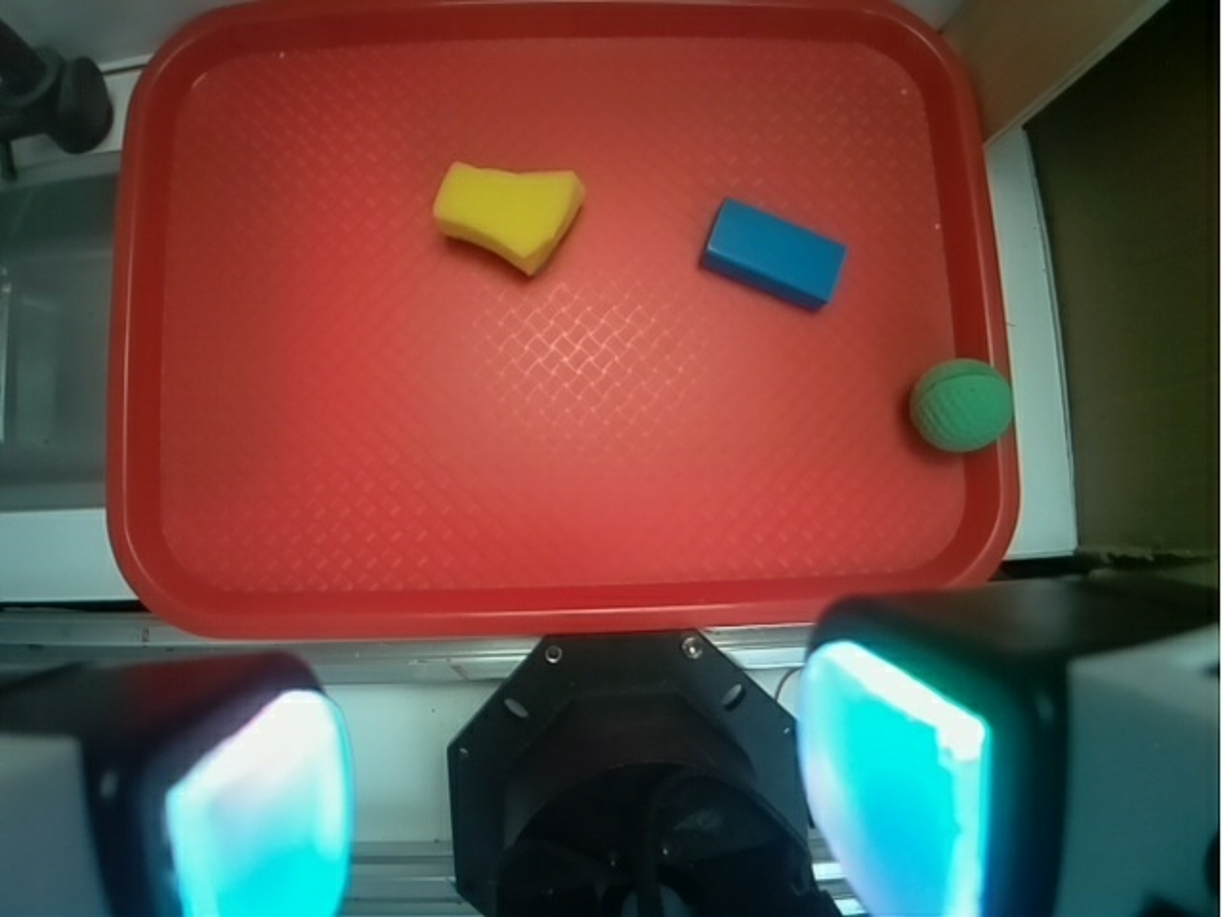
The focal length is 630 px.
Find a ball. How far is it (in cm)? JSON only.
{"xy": [959, 405], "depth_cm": 26.1}
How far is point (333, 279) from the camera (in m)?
0.290
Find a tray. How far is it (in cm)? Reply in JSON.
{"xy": [575, 595], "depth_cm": 28.1}
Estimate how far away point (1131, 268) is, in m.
0.257
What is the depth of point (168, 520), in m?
0.282
